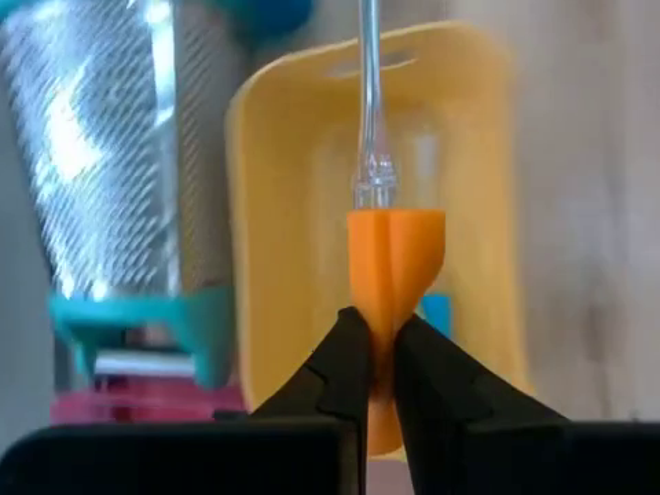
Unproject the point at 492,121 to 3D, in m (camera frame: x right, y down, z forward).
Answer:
(0.090, -0.069, 0.242)

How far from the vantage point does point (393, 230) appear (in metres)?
0.095

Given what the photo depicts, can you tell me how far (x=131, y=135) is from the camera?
24.7 centimetres

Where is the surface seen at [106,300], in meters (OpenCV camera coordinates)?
(-0.132, 0.031, 0.265)

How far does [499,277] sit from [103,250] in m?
0.234

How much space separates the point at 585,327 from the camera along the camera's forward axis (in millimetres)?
251

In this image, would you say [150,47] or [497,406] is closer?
[497,406]

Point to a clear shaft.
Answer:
(369, 83)

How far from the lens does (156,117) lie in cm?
24.6

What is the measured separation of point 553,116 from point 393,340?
226mm

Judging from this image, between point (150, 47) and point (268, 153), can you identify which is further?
point (268, 153)

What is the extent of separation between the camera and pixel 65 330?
0.288 meters

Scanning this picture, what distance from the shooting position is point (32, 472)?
37 millimetres

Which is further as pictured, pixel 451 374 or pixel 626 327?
pixel 626 327

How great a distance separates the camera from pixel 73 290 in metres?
0.274

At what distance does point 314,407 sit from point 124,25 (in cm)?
24.6

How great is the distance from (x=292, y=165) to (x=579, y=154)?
17.3 cm

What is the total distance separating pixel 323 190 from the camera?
30.3 cm
